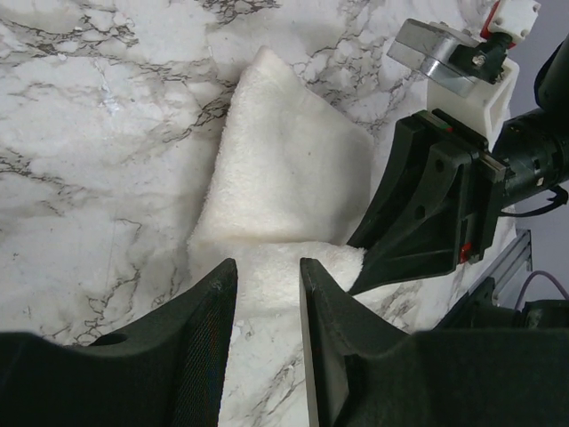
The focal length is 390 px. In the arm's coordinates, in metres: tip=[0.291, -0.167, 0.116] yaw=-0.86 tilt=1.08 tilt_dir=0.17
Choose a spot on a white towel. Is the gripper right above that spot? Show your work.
White towel: at (286, 204)
Spot straight below the gripper: (146, 248)
Gap right in the picture ≈ 0.088 m
Gap up in the picture ≈ 0.026 m
Picture right, in the arm's axes = (cos(yaw), sin(yaw)) = (cos(-0.86), sin(-0.86)) = (0.652, -0.758)
Picture up, in the arm's axes = (-sin(yaw), cos(yaw)) = (0.758, 0.652)
Move = gap right × picture right + gap up × picture up = 0.088 × (0.652, -0.758) + 0.026 × (0.758, 0.652) = (0.077, -0.050) m
Target = tip + move = (0.291, -0.167) + (0.077, -0.050) = (0.368, -0.217) m
Distance to move = √(0.077² + (-0.050)²) = 0.092 m
Lined up (within 0.02 m)? 0.092 ≥ 0.02, so no
